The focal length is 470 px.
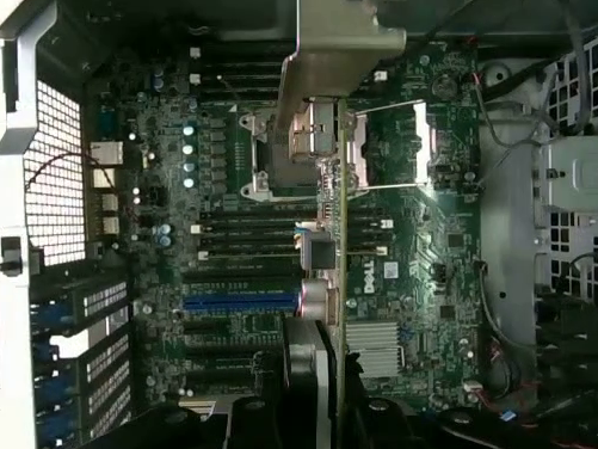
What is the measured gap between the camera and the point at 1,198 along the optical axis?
0.728ft

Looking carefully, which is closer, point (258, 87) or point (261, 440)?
point (261, 440)

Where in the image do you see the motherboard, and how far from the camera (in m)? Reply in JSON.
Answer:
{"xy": [415, 272], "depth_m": 0.387}

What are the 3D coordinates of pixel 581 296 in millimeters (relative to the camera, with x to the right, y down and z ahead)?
(215, 55, 361)

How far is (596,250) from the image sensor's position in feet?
1.133

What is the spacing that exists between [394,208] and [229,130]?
147 millimetres

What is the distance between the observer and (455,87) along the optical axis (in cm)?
38.3

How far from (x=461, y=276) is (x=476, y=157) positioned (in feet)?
0.323

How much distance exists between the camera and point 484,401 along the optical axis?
387 millimetres

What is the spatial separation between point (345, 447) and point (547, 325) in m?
0.276

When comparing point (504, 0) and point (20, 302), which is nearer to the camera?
point (20, 302)

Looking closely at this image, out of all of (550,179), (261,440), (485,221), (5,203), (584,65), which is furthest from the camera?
(485,221)

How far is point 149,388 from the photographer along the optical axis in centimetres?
37.6

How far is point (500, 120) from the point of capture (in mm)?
405

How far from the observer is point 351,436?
114 mm

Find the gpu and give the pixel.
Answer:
(338, 238)

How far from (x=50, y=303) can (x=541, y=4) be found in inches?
14.68

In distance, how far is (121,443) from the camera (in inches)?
3.44

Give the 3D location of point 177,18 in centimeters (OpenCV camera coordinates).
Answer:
(-8.8, -14.8, 33.6)
